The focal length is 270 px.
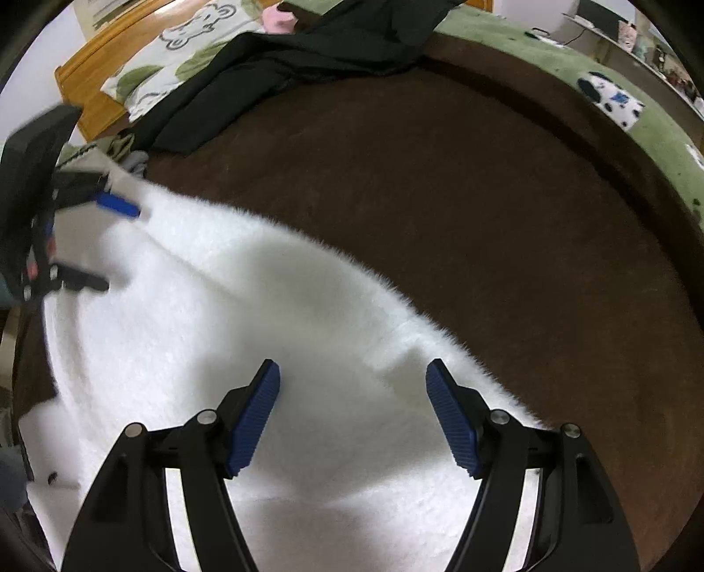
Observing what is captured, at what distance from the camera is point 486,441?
0.067 m

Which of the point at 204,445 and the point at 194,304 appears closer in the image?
the point at 204,445

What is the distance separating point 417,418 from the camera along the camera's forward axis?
0.398 feet

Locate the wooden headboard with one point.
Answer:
(92, 83)

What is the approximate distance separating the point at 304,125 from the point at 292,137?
0.092 ft

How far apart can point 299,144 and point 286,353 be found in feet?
0.738

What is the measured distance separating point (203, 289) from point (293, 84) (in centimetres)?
37.7

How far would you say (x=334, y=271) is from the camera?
0.156 meters

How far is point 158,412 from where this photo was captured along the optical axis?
12.2 cm

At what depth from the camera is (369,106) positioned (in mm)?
277

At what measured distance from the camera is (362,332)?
140 millimetres

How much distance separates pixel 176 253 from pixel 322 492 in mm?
194

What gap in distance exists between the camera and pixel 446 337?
0.502 ft

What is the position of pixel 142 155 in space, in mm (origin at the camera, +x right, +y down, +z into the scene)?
(-334, -220, 290)

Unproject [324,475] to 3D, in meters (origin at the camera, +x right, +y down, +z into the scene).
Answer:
(-0.014, 0.093, 0.113)

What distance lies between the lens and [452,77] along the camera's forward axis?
0.989ft

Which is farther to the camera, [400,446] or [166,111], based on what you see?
[166,111]

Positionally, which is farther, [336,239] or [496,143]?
[496,143]
